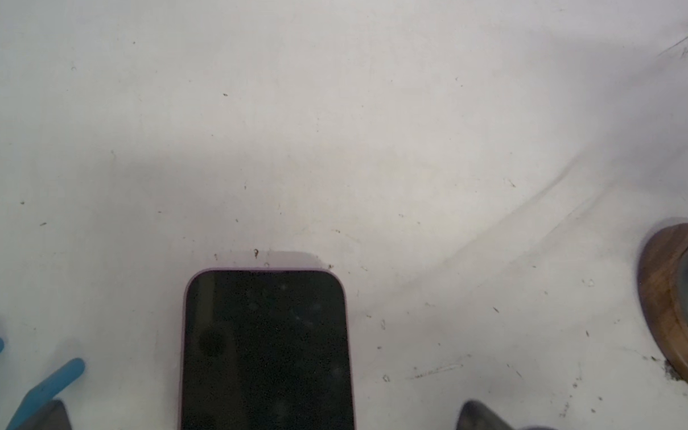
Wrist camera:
**Question:** Where along the depth axis is the white marble-look table at column 262, row 105, counting from the camera? Tell me briefly.
**Answer:** I'd say 0.203 m.

**Question:** Camera-to-pixel column 364, row 199 range? Tell me briefly.
**Answer:** Approximately 0.206 m.

**Question:** nearer the camera? pixel column 431, row 24 or pixel column 184, row 104
Tell me briefly.
**Answer:** Pixel column 184, row 104.

**Question:** How far from the camera would you say pixel column 506, row 409 is? Tell me briefly.
**Answer:** Close to 0.197 m.

**Question:** Give the depth of pixel column 57, row 5 relative to the camera. Tell me briefly.
**Answer:** 0.180 m.

**Question:** When you look at this picture and think about how far things are from the camera, which would you say is nearer, pixel column 684, row 82 or pixel column 14, row 2? Tell me briefly.
**Answer:** pixel column 14, row 2

**Question:** Find the distance between the white marble-look table at column 262, row 105 and pixel column 14, row 2. Tell me briefly.
**Answer:** Roughly 0.143 m.

**Question:** How long would a straight line from pixel column 364, row 199 to pixel column 57, row 5 be? Tell me briefly.
**Answer:** approx 0.193 m

